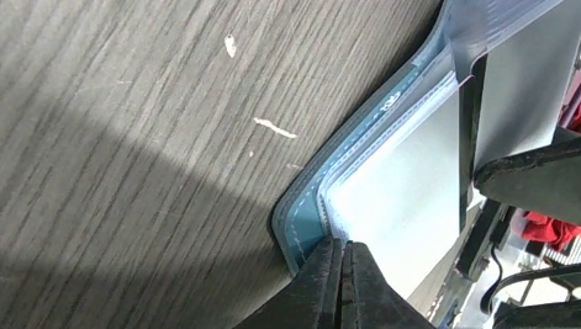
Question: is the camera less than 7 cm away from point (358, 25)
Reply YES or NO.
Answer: NO

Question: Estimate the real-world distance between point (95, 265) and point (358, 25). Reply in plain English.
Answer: They're about 7.4 cm apart.

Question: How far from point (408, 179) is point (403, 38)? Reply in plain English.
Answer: Around 4.1 cm, point to point.

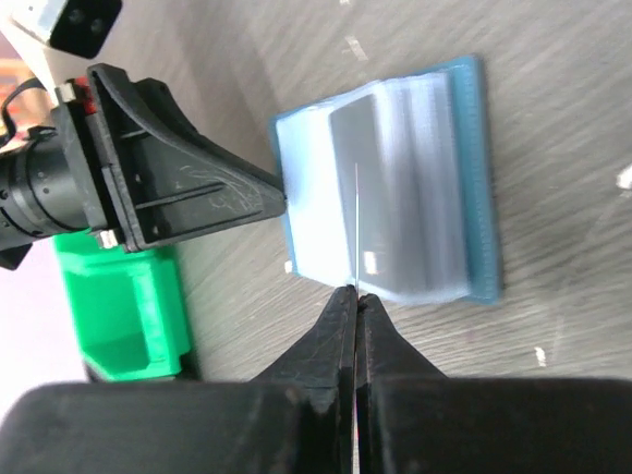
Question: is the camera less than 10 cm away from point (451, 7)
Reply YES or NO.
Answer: NO

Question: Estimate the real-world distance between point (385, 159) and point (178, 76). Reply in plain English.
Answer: They're about 28.0 cm apart.

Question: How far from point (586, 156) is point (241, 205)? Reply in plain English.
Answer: Around 17.9 cm, point to point.

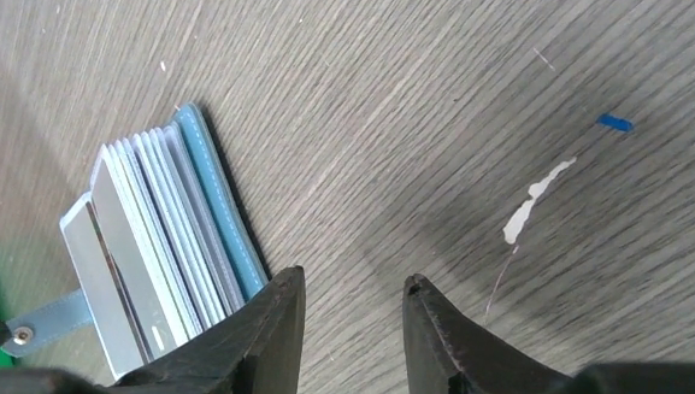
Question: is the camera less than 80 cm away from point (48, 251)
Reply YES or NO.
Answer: YES

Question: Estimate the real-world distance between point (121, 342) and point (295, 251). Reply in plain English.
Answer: They're about 13.1 cm apart.

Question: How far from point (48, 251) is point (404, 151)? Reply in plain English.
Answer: Around 27.8 cm, point to point.

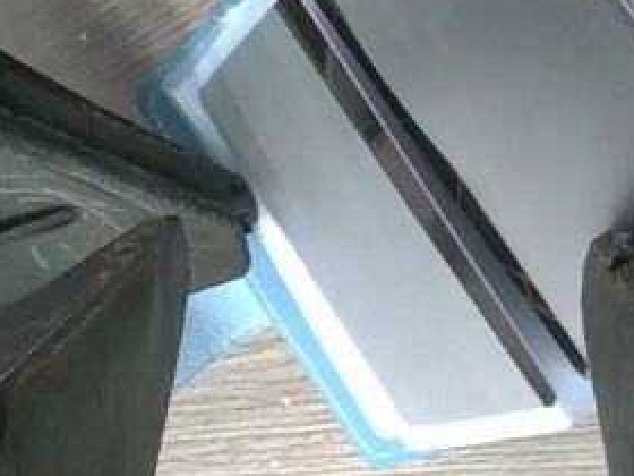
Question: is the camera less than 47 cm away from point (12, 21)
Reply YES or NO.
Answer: YES

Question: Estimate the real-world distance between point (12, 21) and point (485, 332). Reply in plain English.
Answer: They're about 14.8 cm apart.

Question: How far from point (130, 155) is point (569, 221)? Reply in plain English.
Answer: Around 9.0 cm, point to point.

